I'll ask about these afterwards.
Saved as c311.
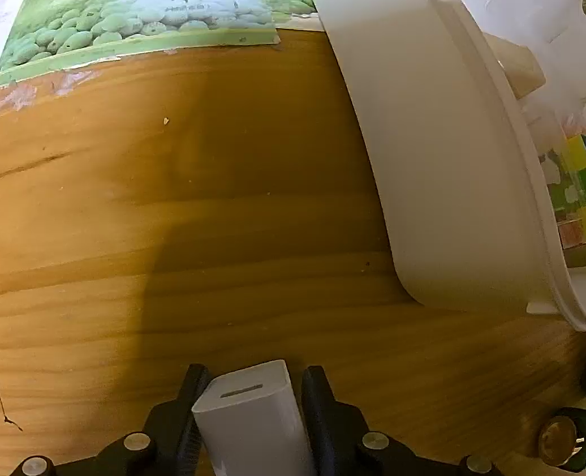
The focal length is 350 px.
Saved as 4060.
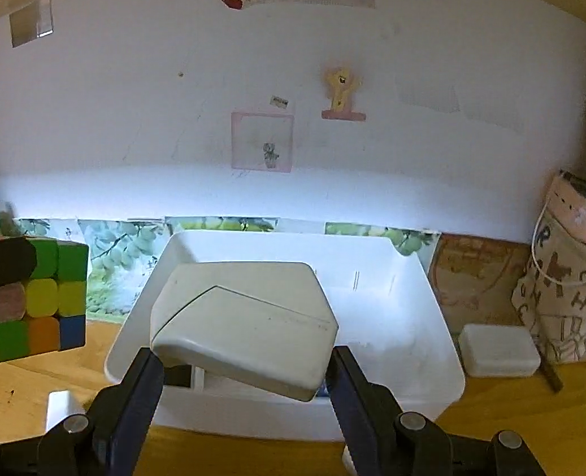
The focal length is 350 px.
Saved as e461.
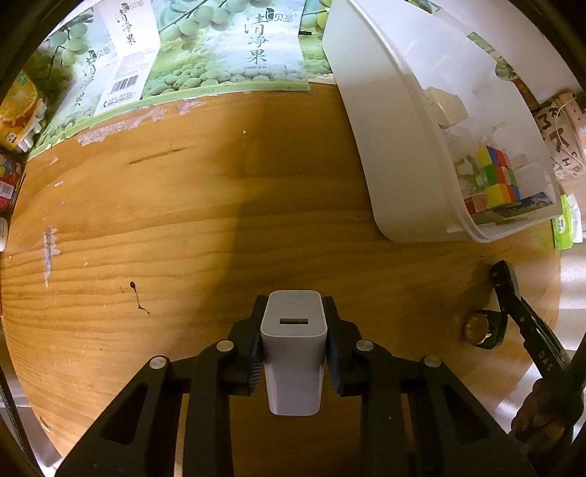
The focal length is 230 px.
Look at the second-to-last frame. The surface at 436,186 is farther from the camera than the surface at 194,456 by 14.3 cm.
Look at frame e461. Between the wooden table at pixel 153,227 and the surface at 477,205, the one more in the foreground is the wooden table at pixel 153,227.
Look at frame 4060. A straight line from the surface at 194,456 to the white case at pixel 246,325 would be 24.9 cm long.
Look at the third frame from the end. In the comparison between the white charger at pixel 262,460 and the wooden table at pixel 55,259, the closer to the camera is the white charger.
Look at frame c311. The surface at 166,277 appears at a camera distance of 12.2 cm.
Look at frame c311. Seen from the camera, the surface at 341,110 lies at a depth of 15.8 cm.
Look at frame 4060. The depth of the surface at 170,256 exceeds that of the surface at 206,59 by 6.7 cm.
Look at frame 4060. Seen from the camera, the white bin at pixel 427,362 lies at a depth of 33.1 cm.
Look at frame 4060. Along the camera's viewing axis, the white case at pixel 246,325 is 10.7 cm out.
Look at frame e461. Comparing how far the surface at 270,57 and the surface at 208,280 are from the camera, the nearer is the surface at 208,280.
